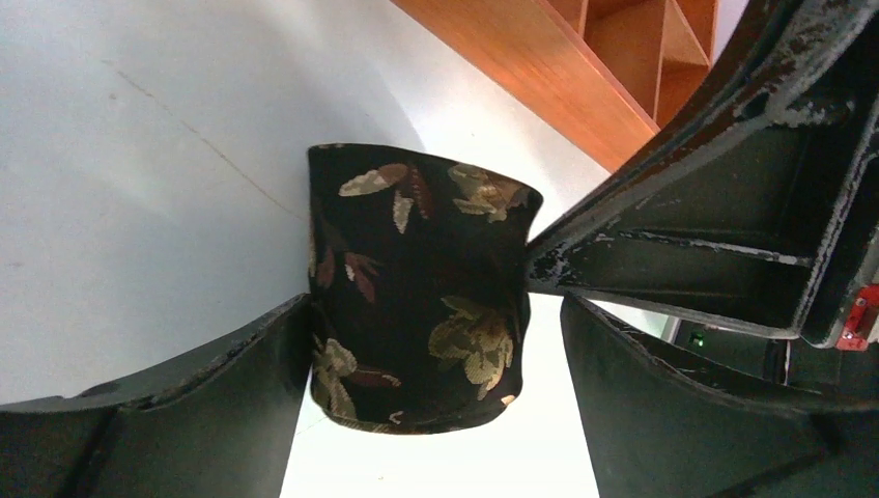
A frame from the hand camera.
Prompt: Tell me the distance from the camera to the fabric.
Response: About 12.4 centimeters.

Prompt: How wide is the fabric, for grasping purposes?
Response: roughly 6.6 centimeters

